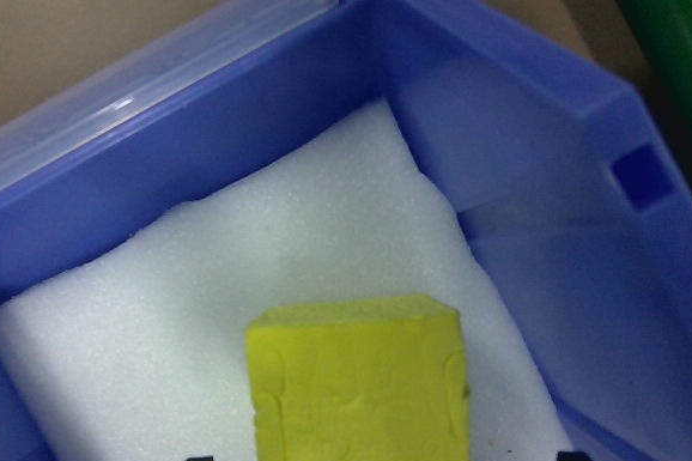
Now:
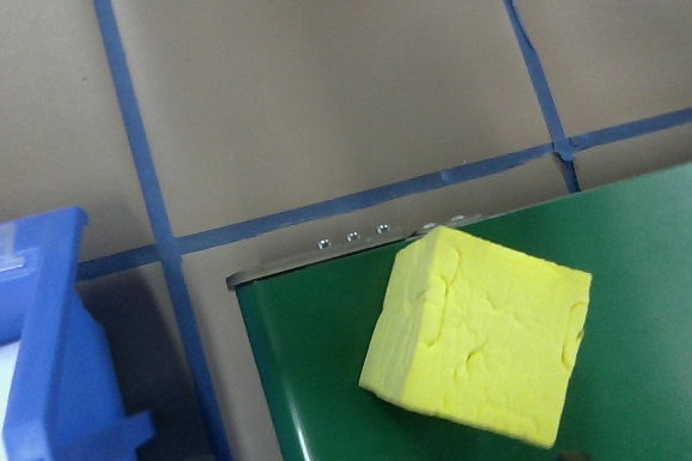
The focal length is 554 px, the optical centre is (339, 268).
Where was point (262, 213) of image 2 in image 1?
out of view
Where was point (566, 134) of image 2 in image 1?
out of view
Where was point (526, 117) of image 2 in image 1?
out of view
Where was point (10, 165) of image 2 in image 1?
out of view
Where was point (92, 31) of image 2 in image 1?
out of view
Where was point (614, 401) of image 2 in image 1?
out of view
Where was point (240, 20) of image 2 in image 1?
out of view
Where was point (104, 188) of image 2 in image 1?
out of view
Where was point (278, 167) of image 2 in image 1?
out of view
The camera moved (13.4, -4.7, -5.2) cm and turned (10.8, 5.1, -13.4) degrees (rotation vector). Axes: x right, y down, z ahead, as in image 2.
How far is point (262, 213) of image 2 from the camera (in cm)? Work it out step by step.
Same point in image 1: out of view, so can't triangulate
Depth: about 31.1 cm
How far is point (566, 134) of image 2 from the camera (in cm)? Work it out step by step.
Same point in image 1: out of view, so can't triangulate
Depth: about 33.9 cm
